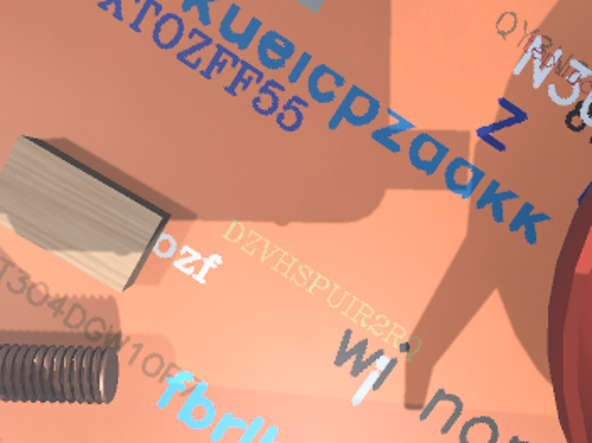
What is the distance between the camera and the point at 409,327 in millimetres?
173

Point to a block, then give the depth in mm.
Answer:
[75, 213], 153 mm

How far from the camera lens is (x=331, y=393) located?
173 mm

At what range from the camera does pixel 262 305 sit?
0.561 ft

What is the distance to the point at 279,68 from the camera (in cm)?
16.8
